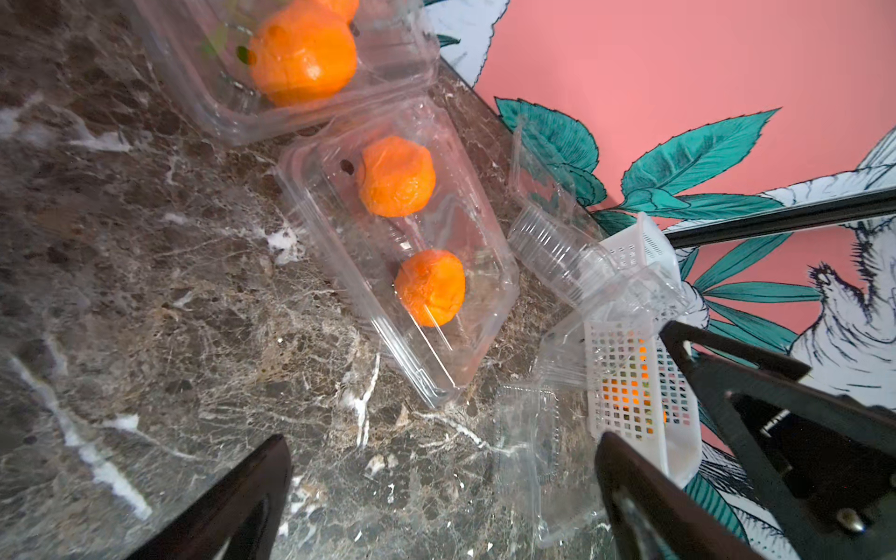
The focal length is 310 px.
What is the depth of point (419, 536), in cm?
24.4
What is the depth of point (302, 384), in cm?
19.9
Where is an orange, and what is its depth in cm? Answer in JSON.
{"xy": [430, 284], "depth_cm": 23.0}
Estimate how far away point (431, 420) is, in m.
0.268
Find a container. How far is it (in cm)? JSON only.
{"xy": [365, 243], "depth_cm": 24.5}
